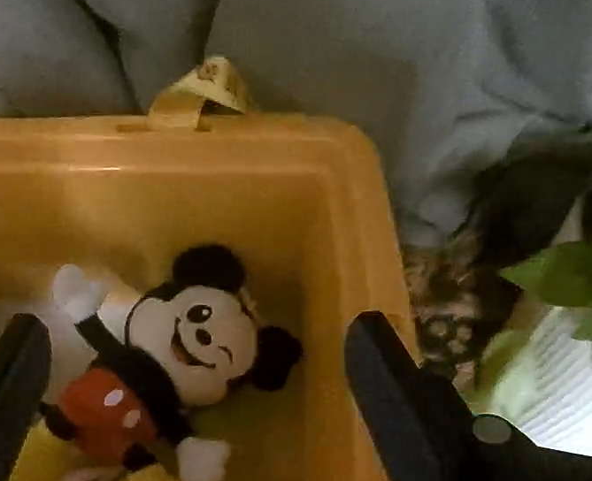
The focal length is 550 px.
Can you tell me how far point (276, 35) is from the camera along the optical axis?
0.191 meters

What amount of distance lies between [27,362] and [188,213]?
157mm

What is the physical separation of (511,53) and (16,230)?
11.88 inches

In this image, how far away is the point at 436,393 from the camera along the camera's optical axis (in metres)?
0.092

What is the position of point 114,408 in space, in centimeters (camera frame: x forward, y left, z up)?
(21.0, 7.2, -7.2)

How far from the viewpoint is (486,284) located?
0.342 meters

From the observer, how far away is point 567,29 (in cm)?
24.9

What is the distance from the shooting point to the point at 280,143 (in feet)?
0.738

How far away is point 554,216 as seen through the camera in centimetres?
31.7

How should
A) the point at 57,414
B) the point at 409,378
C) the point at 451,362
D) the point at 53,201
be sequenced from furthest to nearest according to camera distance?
the point at 451,362, the point at 53,201, the point at 57,414, the point at 409,378

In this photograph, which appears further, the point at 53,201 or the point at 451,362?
the point at 451,362

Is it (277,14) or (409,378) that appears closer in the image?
(409,378)

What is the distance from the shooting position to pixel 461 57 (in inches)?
8.25

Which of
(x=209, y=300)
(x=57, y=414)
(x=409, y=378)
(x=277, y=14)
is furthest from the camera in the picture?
(x=209, y=300)

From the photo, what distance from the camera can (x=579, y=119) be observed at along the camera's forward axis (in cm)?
30.8

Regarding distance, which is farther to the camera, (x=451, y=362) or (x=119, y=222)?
(x=451, y=362)

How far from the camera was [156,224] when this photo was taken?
253mm

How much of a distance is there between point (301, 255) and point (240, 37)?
0.116 m

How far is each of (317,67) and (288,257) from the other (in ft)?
0.346

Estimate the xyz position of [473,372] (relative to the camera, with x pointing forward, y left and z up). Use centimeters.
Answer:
(32.3, -11.3, -8.4)

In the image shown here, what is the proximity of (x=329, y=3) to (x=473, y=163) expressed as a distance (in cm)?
19.9

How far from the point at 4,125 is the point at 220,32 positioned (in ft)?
0.350

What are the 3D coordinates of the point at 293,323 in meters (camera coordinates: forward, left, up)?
(0.301, 0.001, -0.046)
